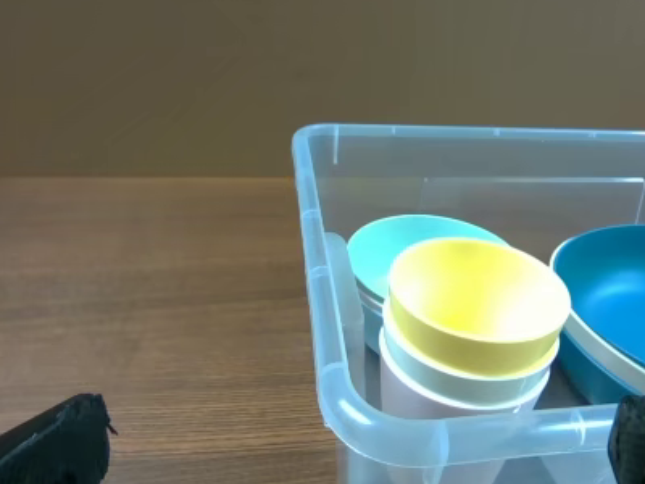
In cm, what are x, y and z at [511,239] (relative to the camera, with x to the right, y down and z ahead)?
(15.6, -0.2, 41.9)

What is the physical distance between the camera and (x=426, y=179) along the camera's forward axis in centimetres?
38.9

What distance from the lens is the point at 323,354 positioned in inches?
6.91

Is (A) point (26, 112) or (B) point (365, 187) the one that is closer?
(B) point (365, 187)

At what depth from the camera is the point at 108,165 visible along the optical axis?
599mm

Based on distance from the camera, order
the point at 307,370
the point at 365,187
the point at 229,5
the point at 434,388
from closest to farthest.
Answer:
1. the point at 434,388
2. the point at 307,370
3. the point at 365,187
4. the point at 229,5

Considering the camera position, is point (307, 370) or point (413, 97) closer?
point (307, 370)

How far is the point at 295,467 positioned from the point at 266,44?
1.368 feet

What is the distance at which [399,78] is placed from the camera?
1.876 feet

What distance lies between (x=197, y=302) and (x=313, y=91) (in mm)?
279

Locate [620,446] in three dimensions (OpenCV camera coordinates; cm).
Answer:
(5.3, 3.6, 8.9)

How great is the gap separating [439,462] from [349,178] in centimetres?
26.1

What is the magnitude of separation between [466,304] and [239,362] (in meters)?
0.182

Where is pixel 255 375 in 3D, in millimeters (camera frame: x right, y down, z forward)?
(-43, 87, 346)

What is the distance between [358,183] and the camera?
0.387m

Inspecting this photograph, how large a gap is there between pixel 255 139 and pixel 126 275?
22.8 centimetres

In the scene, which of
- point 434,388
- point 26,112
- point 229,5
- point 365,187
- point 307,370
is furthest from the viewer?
point 26,112

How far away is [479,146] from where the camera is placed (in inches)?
15.01

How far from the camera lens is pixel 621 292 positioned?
0.375 m

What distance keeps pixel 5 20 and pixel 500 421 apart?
57.2 centimetres

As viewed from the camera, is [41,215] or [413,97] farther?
[413,97]

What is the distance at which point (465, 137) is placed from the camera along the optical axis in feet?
1.238

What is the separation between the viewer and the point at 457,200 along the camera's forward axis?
399 millimetres
